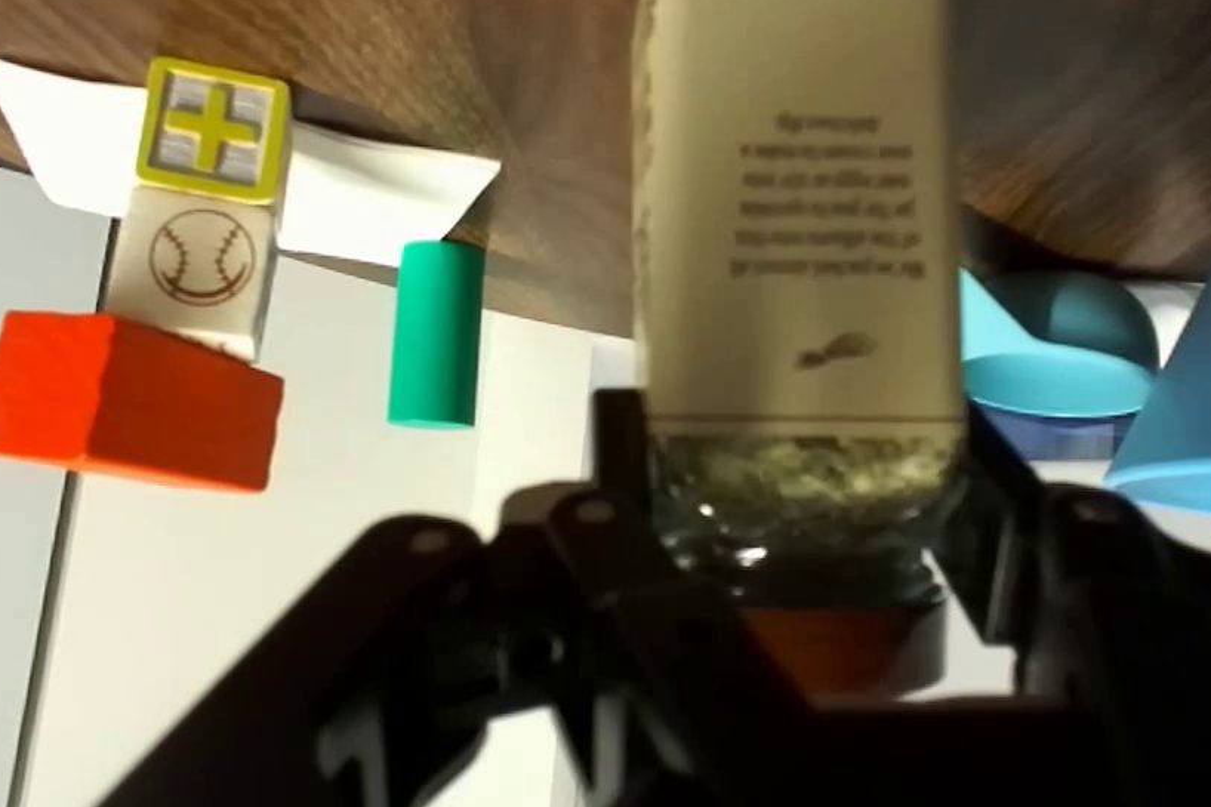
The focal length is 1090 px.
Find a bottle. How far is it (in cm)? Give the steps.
Location: (797, 188)
Opposite edges: (636, 304), (957, 293)
Size in the image = sqrt((957 - 636)^2 + (304 - 293)^2) = 321 px
Actual size ≈ 4.3 cm
Distance = focal length * actual size / size in the image = 1090 * 4.3 / 321 = 14.6 cm
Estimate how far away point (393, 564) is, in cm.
11.2
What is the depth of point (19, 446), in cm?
21.2
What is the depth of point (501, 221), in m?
0.334
